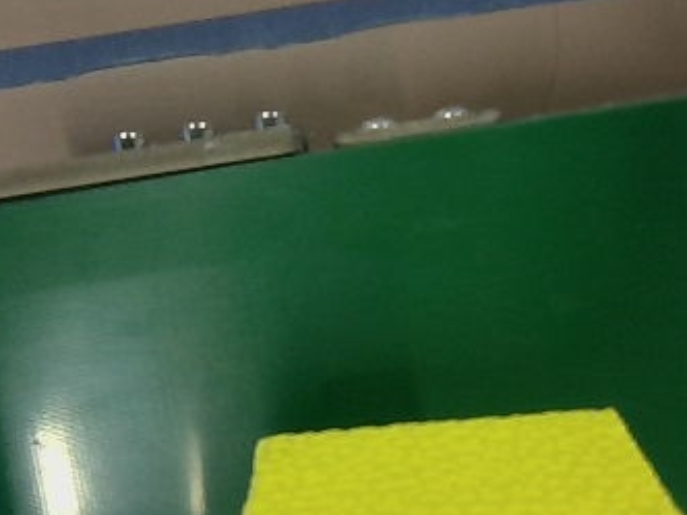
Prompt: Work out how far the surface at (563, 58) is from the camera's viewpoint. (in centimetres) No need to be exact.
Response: The surface at (563, 58) lies at roughly 25 centimetres from the camera.

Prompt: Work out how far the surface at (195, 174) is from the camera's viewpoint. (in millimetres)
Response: The depth of the surface at (195, 174) is 185 millimetres.

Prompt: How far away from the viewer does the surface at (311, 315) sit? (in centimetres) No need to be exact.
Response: The distance from the camera to the surface at (311, 315) is 18 centimetres.

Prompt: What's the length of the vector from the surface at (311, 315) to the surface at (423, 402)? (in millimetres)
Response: A straight line from the surface at (311, 315) to the surface at (423, 402) would be 27 millimetres long.

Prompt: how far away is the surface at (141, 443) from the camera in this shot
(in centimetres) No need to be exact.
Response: The camera sees the surface at (141, 443) at a depth of 19 centimetres.

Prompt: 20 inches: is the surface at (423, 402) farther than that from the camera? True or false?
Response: false

